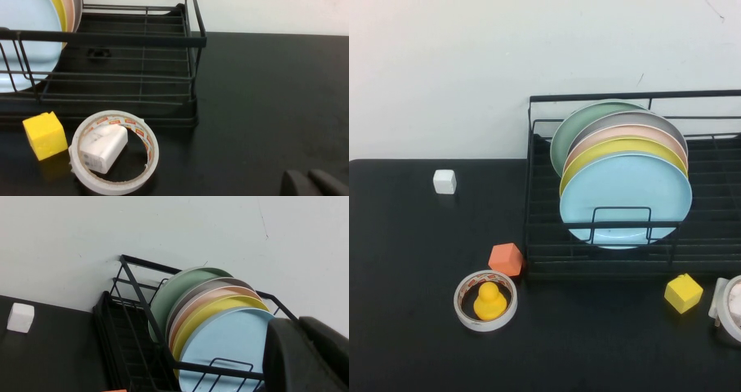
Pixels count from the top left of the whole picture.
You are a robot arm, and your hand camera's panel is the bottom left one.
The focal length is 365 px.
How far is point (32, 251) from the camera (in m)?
0.683
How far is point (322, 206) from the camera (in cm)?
83.9
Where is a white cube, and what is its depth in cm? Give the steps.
Position in the image: (21, 318)
Opposite edges: (18, 331), (23, 303)
Size in pixels = sqrt((23 - 18)^2 + (331 - 303)^2) = 28 px
Actual size: about 4.5 cm
Distance from the camera = focal length * actual size / size in pixels = 365 * 4.5 / 28 = 58.7 cm
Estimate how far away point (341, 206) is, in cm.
85.5
